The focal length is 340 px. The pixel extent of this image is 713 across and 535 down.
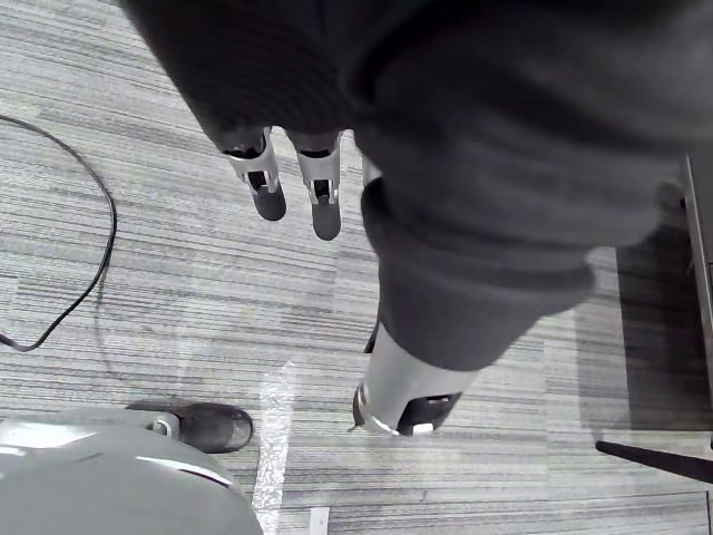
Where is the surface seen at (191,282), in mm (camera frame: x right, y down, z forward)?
(-279, 4, 543)

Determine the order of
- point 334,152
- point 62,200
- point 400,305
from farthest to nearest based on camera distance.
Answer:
point 62,200 > point 334,152 > point 400,305

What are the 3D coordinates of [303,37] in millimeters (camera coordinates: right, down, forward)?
(-11, -45, 63)

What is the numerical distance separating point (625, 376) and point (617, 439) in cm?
14.2

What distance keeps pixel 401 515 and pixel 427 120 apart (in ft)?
2.290

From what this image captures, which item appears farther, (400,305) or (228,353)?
(228,353)

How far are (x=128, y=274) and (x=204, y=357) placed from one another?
17.1 centimetres

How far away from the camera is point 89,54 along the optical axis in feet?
1.805

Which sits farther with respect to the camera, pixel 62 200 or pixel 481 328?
pixel 62 200

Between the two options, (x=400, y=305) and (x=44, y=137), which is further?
(x=44, y=137)

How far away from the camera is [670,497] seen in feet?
2.517

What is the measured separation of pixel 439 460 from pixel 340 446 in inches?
7.59

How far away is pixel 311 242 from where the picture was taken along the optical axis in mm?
604

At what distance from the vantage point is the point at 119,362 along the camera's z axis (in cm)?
50.0

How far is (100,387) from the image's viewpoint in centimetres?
48.8

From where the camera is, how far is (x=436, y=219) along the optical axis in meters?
0.061

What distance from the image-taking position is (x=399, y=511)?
1.947ft

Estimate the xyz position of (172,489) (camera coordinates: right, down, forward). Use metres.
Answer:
(-0.118, 0.129, 0.208)

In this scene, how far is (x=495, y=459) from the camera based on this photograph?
658 mm

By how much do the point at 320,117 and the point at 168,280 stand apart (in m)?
0.544

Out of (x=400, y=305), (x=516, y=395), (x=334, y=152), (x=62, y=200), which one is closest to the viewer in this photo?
(x=400, y=305)

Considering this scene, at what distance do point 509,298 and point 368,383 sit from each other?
2.54 inches

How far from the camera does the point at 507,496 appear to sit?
0.654m
